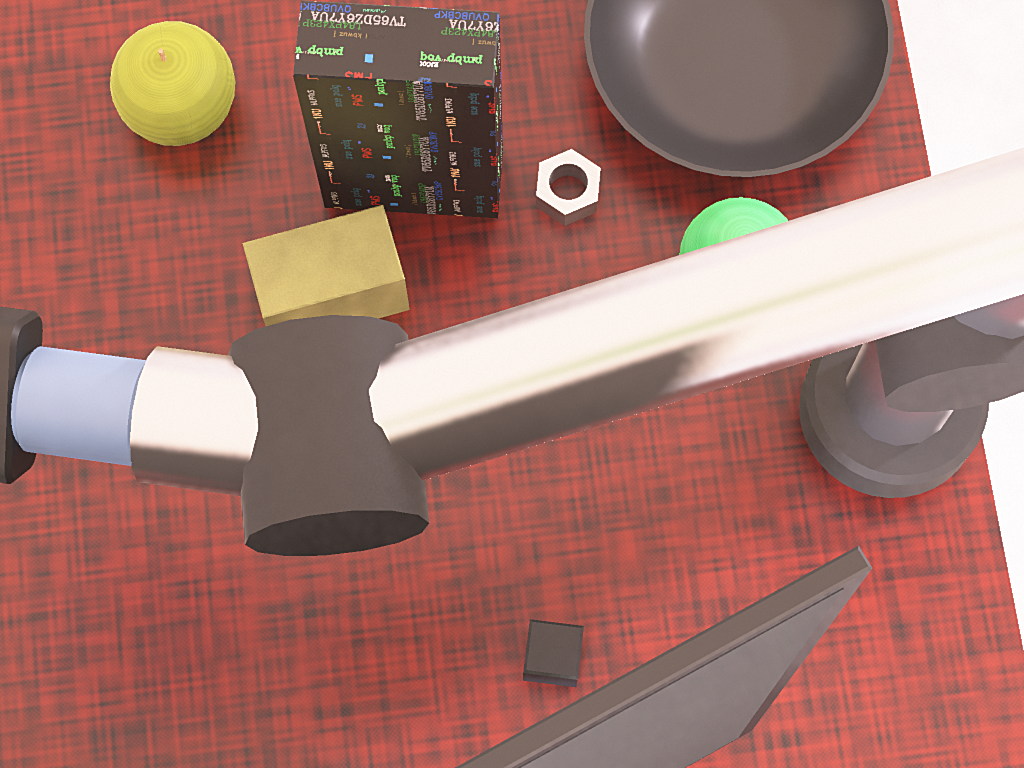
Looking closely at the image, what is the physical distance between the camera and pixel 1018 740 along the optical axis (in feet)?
3.537

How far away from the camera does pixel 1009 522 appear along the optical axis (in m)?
1.973

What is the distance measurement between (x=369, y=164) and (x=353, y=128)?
0.045m

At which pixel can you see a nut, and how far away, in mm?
(568, 168), 1155 mm

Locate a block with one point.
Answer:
[553, 653]

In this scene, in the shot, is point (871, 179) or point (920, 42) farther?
point (920, 42)

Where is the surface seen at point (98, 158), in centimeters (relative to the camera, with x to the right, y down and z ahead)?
(-22.1, -12.0, 116.9)

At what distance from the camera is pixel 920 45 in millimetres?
2108

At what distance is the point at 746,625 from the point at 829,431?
0.445 meters

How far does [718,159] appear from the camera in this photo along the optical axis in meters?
1.147

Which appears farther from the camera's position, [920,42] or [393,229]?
[920,42]

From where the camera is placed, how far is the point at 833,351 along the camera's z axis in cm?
82.7

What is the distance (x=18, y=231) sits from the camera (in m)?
1.158

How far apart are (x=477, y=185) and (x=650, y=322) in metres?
0.320

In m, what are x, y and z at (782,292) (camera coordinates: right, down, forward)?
(0.100, -0.034, 0.809)

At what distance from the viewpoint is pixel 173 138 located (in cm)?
113.7

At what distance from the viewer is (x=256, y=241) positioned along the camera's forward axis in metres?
1.102

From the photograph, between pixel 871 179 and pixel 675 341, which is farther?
pixel 871 179

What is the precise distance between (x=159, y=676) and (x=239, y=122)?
30.0 cm
